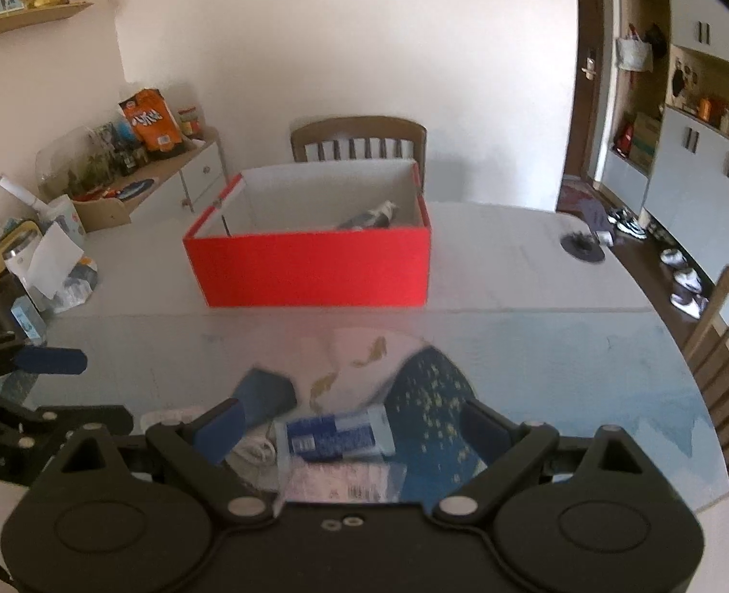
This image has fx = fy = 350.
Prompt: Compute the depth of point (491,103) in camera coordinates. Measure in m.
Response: 1.060 m

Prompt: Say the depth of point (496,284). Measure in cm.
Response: 45.4 cm

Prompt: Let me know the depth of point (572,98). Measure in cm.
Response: 99.3 cm

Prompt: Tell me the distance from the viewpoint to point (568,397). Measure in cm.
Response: 31.5 cm

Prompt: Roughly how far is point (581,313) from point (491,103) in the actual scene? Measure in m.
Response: 0.962 m

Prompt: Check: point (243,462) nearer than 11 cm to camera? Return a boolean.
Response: false

